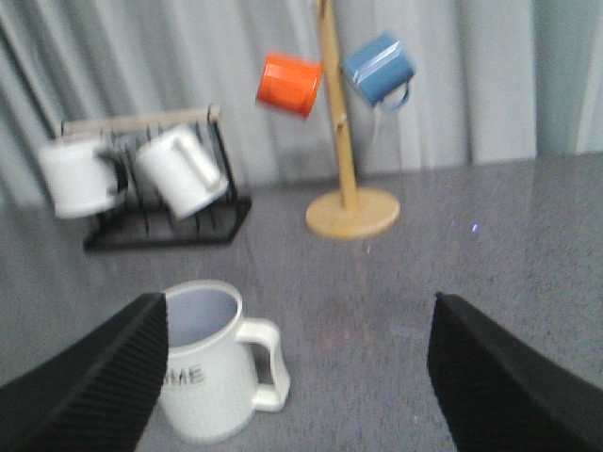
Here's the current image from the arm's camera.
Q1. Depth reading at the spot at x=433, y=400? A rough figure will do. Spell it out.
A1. Fourteen inches

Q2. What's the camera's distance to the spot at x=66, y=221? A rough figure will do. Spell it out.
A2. Thirty inches

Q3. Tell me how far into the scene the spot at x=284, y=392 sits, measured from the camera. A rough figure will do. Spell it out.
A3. Fourteen inches

